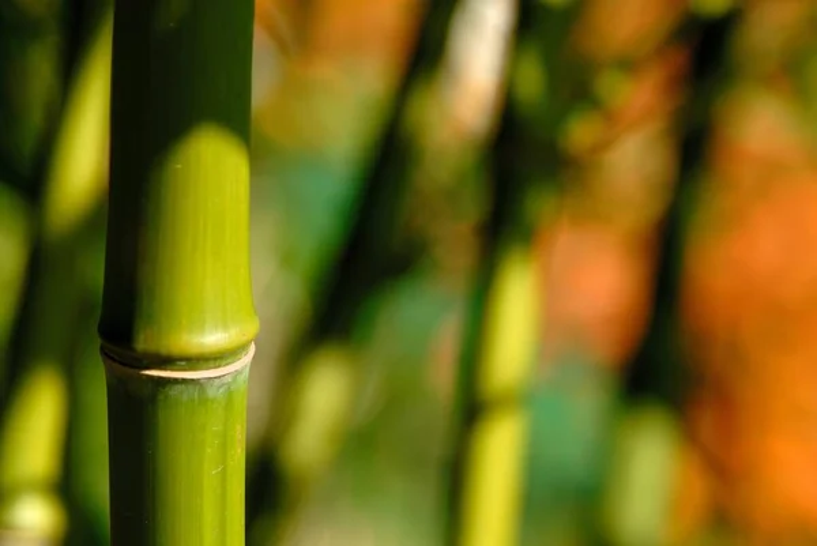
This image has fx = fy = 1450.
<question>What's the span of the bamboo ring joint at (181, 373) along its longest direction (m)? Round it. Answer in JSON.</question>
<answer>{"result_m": 0.04}</answer>
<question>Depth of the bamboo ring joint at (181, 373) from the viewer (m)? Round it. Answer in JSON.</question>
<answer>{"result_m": 0.40}</answer>
